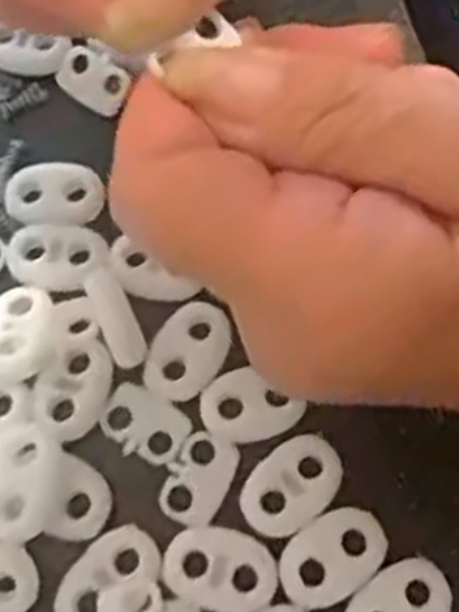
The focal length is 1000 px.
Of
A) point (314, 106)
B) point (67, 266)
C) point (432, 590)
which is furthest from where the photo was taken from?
point (67, 266)

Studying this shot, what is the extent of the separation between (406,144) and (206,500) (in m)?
0.09

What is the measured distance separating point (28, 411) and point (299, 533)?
0.06 meters

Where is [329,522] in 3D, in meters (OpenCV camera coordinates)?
(0.020, 0.043, 0.210)

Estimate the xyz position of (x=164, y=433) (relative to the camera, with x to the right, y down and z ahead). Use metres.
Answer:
(-0.013, 0.026, 0.218)

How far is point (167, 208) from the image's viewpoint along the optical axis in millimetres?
163

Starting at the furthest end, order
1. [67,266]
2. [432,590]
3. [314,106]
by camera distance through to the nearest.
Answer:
[67,266] → [432,590] → [314,106]

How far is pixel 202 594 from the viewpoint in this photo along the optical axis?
0.673 ft

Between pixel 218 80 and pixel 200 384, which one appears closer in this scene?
pixel 218 80

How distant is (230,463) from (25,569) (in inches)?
1.75

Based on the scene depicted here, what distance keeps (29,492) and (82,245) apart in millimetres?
55

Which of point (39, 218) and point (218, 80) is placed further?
point (39, 218)

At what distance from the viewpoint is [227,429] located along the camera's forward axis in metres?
0.22

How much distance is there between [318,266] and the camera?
0.16 m

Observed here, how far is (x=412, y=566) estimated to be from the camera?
20.7 centimetres

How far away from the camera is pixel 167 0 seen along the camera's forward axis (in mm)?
168

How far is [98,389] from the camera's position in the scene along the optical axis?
0.22 m

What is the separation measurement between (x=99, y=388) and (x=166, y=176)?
0.07 meters

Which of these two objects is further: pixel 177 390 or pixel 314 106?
pixel 177 390

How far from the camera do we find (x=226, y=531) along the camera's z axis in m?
0.21

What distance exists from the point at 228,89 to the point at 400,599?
106mm

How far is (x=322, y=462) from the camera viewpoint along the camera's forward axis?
21.3 cm

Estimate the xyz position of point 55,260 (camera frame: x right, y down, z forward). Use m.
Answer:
(-0.039, -0.011, 0.226)
